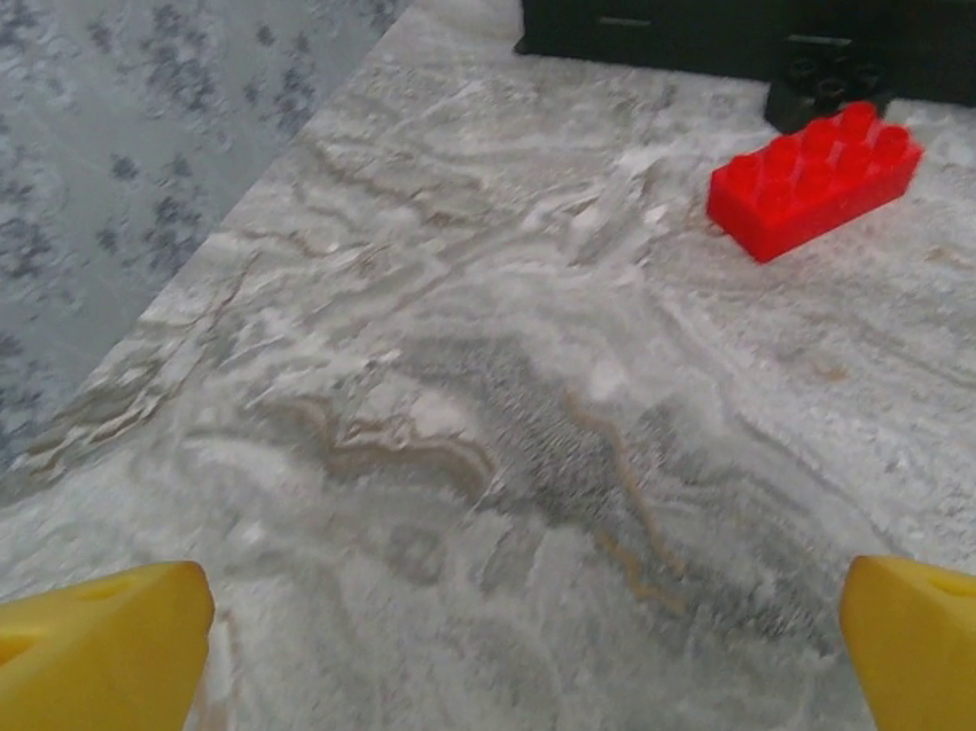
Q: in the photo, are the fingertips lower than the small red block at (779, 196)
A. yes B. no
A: A.
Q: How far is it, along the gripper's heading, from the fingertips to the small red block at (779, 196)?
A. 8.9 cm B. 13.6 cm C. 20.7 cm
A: B.
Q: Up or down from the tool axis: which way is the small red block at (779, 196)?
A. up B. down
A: A.
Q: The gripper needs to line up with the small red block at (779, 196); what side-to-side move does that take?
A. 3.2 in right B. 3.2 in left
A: A.
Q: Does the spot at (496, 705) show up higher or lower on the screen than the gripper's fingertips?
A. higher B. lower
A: B.
